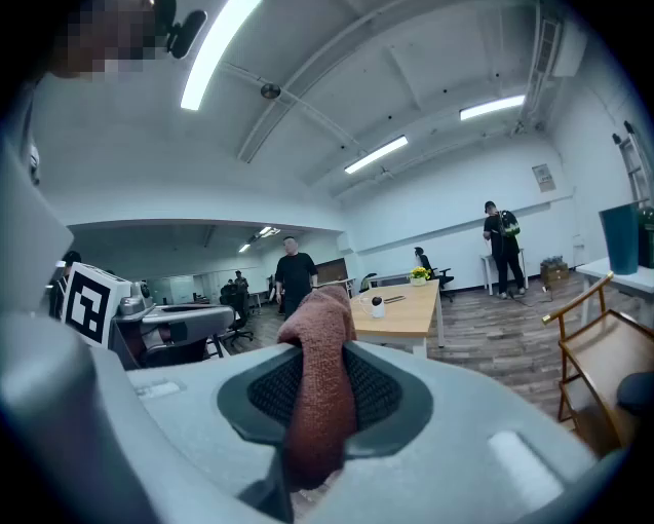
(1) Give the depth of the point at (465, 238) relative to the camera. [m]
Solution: 2.601 metres.
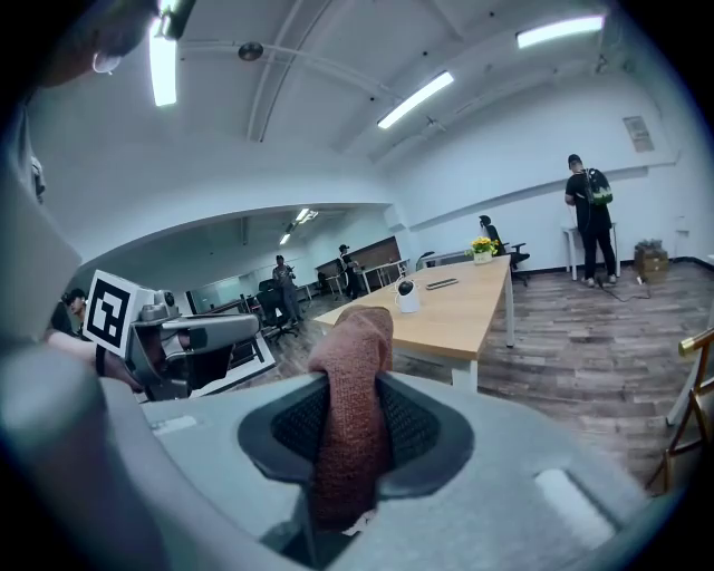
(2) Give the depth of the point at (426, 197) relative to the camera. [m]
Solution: 3.192 metres.
